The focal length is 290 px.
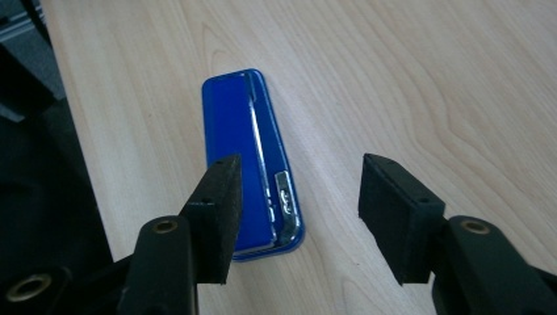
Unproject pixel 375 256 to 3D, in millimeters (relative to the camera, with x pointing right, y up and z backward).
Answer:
(61, -63, -180)

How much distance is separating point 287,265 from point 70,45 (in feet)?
0.857

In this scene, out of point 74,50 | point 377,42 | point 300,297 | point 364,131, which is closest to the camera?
point 300,297

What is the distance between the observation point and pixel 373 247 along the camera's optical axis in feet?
0.596

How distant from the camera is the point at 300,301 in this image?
0.578 ft

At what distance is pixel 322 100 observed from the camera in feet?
0.705

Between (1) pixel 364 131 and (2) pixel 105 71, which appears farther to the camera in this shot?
(2) pixel 105 71

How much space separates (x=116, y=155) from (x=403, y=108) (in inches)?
8.54

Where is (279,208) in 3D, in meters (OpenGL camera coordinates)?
(0.001, -0.032, -0.178)

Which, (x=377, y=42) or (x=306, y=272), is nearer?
(x=306, y=272)

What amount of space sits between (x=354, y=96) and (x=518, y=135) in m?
0.114

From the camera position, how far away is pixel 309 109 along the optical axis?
0.701 feet

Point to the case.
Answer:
(246, 151)

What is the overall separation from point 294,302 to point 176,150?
0.437 feet

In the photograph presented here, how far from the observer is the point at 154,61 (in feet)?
0.778

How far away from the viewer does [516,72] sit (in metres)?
0.208

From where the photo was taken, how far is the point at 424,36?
224 mm

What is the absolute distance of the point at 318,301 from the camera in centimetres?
17.5
